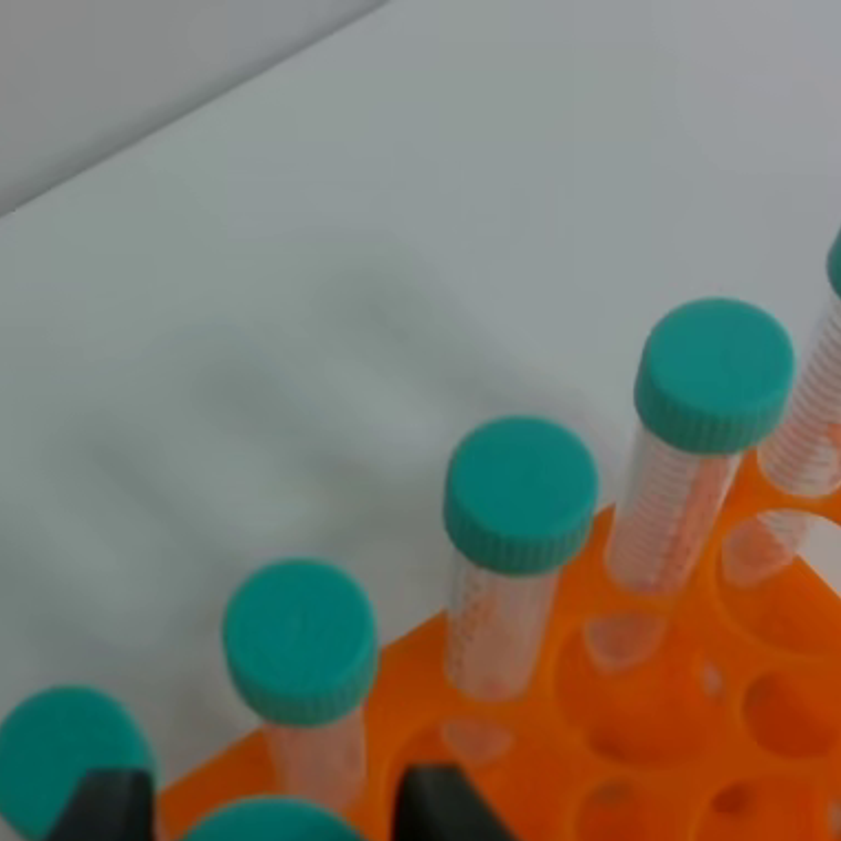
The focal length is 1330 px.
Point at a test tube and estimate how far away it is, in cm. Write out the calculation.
Position in the image: (299, 623)
Edges: (235, 685), (369, 685)
Size in pixels = 369 - 235 = 134 px
Physical size ≈ 1.7 cm
Depth = focal length × physical size / size in pixels = 1330 × 1.7 / 134 = 16.9 cm
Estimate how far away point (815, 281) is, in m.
0.340
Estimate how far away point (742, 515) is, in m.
0.236
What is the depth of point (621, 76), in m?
0.379
